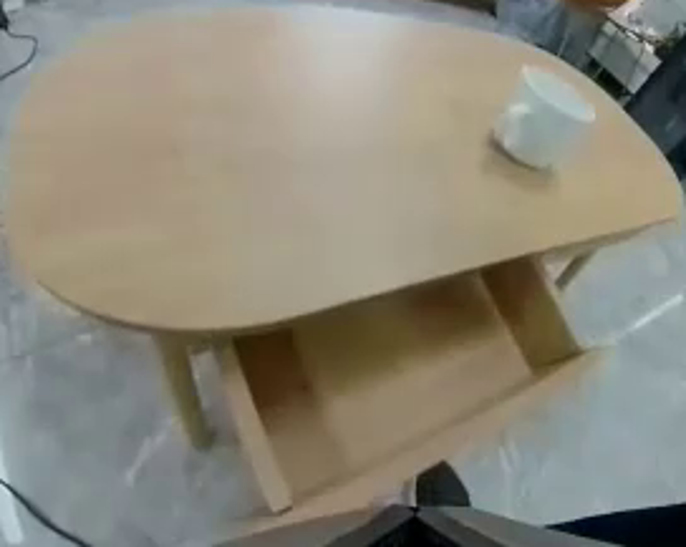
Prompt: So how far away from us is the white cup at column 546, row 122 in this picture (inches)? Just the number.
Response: 14.8

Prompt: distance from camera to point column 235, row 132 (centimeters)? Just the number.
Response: 36.6

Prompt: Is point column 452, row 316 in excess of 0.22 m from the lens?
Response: Yes.

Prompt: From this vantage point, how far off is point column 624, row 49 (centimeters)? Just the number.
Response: 205.3

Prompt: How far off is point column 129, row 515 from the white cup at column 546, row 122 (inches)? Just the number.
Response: 34.0

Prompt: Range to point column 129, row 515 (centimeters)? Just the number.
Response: 56.6

